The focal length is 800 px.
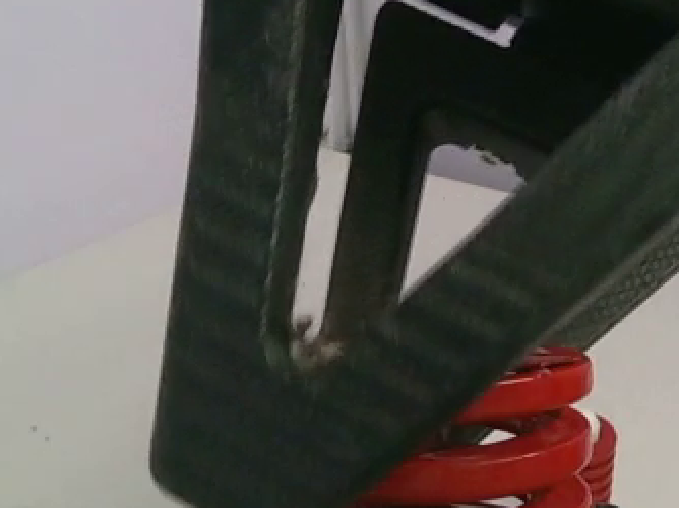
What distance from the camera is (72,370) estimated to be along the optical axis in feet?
1.69

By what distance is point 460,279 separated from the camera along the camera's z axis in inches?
2.51

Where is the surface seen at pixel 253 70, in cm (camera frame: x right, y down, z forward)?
(-0.7, -1.5, 6.8)

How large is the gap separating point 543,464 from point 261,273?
0.04 m

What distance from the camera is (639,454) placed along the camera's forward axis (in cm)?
39.2

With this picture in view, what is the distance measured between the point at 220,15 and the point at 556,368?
5.1 cm

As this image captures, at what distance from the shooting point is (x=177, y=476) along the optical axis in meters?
0.07

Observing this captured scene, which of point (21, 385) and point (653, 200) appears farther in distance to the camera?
point (21, 385)

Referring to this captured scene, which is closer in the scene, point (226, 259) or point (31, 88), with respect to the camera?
point (226, 259)

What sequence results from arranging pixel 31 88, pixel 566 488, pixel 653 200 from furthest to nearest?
pixel 31 88 → pixel 566 488 → pixel 653 200

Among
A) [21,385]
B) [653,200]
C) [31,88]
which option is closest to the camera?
[653,200]

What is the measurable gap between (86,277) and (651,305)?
0.41 meters

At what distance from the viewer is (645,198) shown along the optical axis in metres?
0.06

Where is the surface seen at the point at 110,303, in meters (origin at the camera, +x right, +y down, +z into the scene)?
(-0.159, 0.036, 0.587)

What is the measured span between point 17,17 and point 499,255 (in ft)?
1.95

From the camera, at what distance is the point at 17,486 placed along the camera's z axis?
42.4cm

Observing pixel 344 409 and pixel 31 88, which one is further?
pixel 31 88

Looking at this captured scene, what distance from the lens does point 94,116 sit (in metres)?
0.65

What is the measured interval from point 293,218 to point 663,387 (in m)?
0.42

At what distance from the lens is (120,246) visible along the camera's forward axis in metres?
0.67

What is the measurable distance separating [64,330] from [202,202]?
52.3 centimetres

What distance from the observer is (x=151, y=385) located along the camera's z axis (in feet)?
1.62

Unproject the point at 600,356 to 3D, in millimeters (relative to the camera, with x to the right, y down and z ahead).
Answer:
(160, 63, 472)
